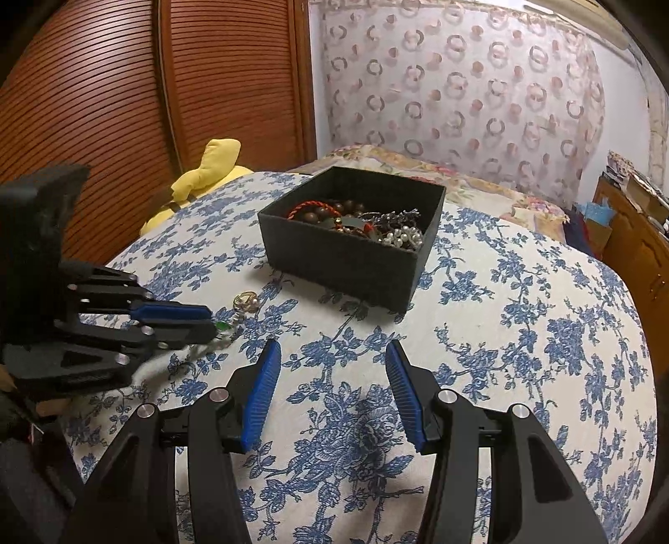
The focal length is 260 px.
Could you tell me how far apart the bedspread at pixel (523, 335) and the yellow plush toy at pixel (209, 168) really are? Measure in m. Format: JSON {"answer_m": 0.715}
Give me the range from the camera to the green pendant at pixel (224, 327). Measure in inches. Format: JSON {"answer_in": 6.8}
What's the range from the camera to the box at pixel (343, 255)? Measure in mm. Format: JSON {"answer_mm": 175}
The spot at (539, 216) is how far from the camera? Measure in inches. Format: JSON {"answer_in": 33.5}
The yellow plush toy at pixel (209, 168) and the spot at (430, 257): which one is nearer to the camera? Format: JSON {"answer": "spot at (430, 257)"}
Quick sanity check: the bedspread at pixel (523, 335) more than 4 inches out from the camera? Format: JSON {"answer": true}
